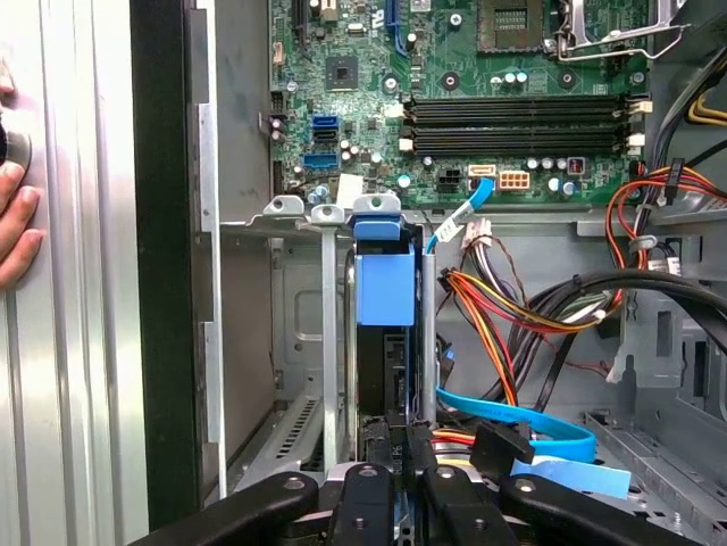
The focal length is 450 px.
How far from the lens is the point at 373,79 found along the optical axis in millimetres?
297

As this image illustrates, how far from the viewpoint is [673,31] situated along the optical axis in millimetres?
260

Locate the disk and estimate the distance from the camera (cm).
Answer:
[384, 362], 17.2 cm

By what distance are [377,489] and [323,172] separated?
236 mm

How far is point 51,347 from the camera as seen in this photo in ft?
1.12

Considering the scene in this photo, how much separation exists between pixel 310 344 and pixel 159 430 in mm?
172

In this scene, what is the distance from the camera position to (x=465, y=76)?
0.29 meters

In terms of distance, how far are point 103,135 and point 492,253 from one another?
29.6cm

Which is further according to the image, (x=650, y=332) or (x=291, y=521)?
(x=650, y=332)

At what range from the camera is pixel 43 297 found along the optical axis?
34.0 cm

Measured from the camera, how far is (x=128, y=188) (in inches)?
13.10

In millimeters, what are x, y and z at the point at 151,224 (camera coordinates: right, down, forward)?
(-72, -18, 153)

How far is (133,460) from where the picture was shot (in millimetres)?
344

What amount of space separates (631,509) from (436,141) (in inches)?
8.93

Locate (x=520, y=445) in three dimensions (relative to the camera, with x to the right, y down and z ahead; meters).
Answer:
(0.043, 0.045, 0.121)

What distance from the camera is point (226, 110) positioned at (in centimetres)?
23.1

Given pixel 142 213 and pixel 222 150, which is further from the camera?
pixel 222 150

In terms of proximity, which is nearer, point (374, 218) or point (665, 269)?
point (374, 218)
